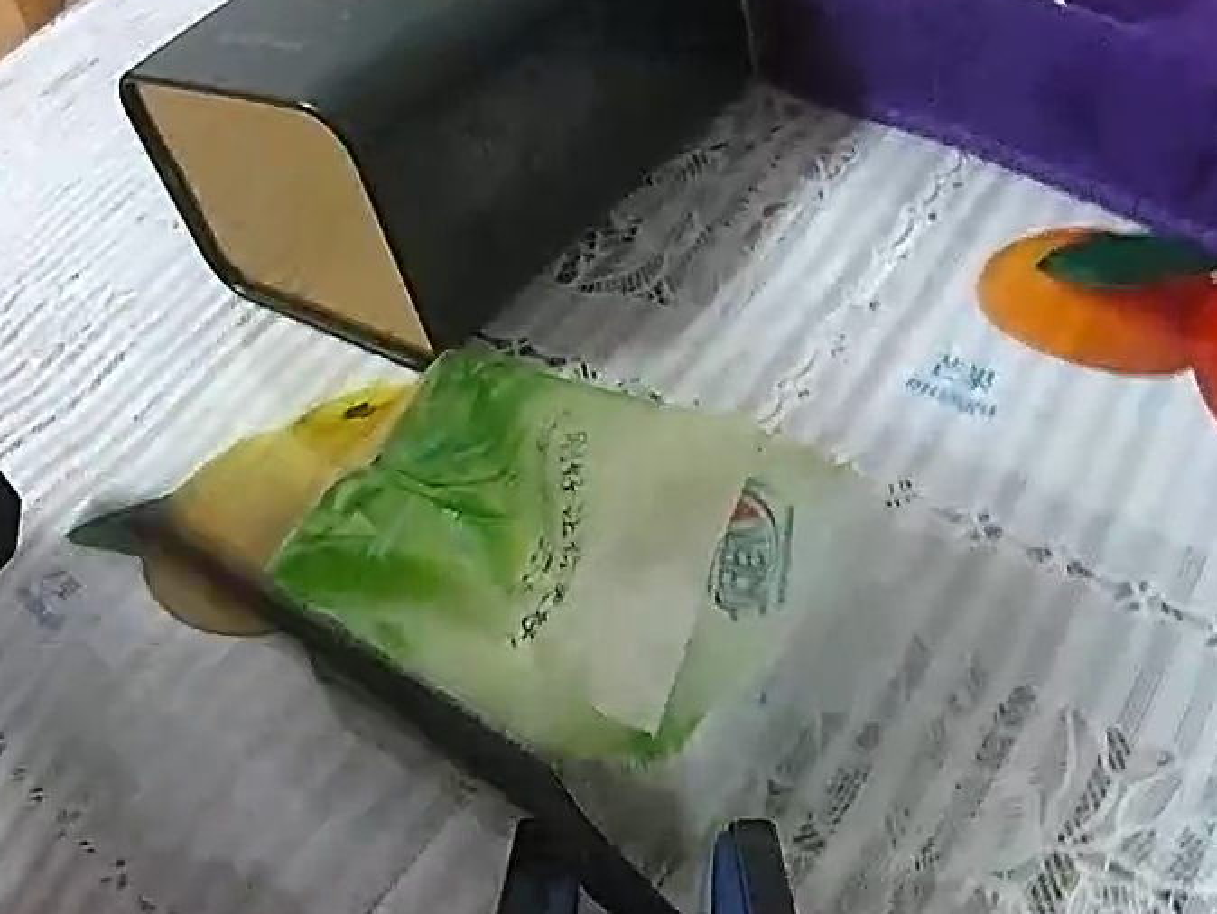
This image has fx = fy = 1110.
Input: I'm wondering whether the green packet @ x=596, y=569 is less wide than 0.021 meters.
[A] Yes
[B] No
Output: B
